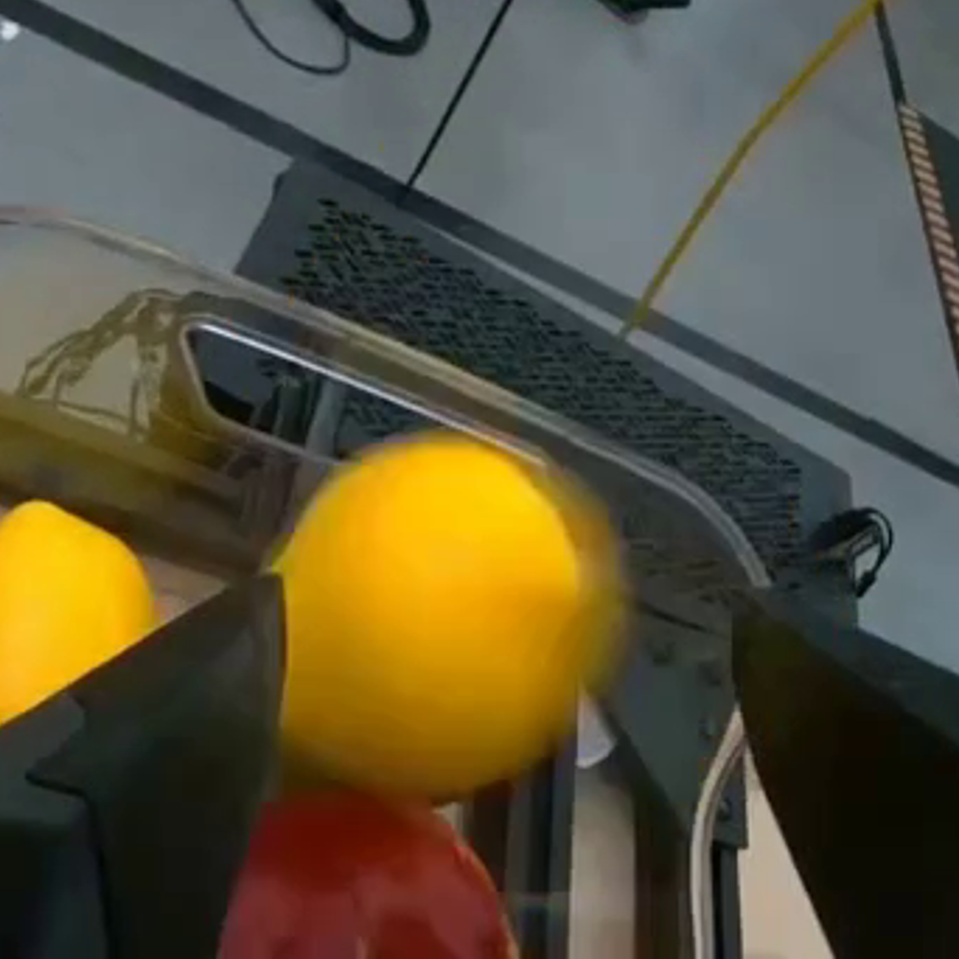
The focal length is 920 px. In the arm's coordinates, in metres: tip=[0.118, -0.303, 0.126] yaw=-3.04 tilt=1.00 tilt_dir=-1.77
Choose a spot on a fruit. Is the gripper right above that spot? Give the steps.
Fruit: pixel (32, 604)
Spot straight below the gripper: (424, 687)
Gap right in the image ≈ -0.055 m
Gap up in the image ≈ 0.024 m
Image right, in the arm's axes = (cos(yaw), sin(yaw)) = (cos(-3.04), sin(-3.04)) = (-0.995, -0.101)
Image up, in the arm's axes = (-sin(yaw), cos(yaw)) = (0.101, -0.995)
Move = gap right · image right + gap up · image up = -0.055 · (-0.995, -0.101) + 0.024 · (0.101, -0.995) = (0.057, -0.018) m
Target = tip + move = (0.118, -0.303) + (0.057, -0.018) = (0.175, -0.321) m
Distance to move = √(0.057² + (-0.018)²) = 0.060 m
Lined up (within 0.02 m)? 0.060 ≥ 0.02, so no
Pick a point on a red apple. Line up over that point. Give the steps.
Red apple: pixel (363, 887)
Spot straight below the gripper: (424, 687)
Gap right in the image ≈ 0.002 m
Gap up in the image ≈ -0.023 m
Image right, in the arm's axes = (cos(yaw), sin(yaw)) = (cos(-3.04), sin(-3.04)) = (-0.995, -0.101)
Image up, in the arm's axes = (-sin(yaw), cos(yaw)) = (0.101, -0.995)
Move = gap right · image right + gap up · image up = 0.002 · (-0.995, -0.101) + (-0.023) · (0.101, -0.995) = (-0.004, 0.023) m
Target = tip + move = (0.118, -0.303) + (-0.004, 0.023) = (0.114, -0.280) m
Distance to move = √((-0.004)² + 0.023²) = 0.023 m
Already lined up (within 0.02 m)? 0.023 ≥ 0.02, so no
